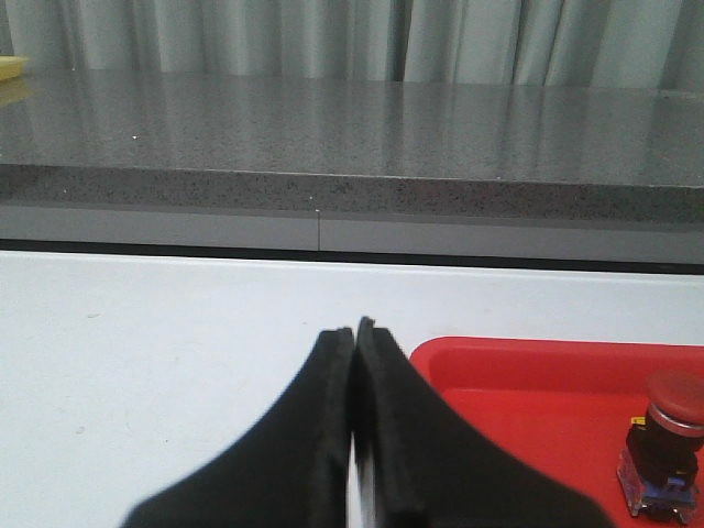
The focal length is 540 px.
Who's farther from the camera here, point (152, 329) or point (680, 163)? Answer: point (680, 163)
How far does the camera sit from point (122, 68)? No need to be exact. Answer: 1139mm
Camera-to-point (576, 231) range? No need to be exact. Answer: 549mm
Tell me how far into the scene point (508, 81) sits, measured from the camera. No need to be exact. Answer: 1092mm
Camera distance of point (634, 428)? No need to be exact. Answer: 305mm
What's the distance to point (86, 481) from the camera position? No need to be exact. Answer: 311mm
